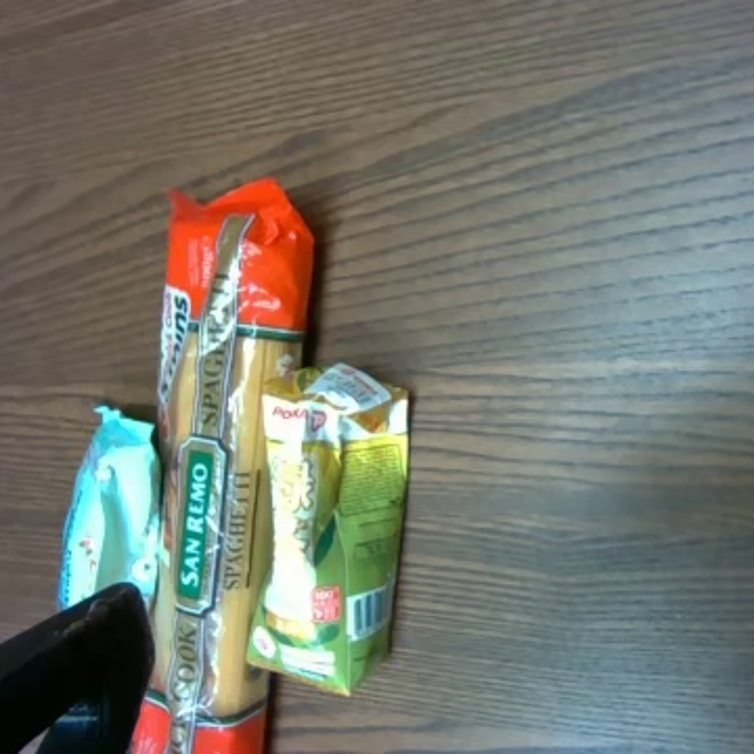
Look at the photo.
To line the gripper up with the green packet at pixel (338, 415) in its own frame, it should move 0.059m to the left and 0.062m down.
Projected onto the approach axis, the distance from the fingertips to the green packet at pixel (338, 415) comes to 0.178m.
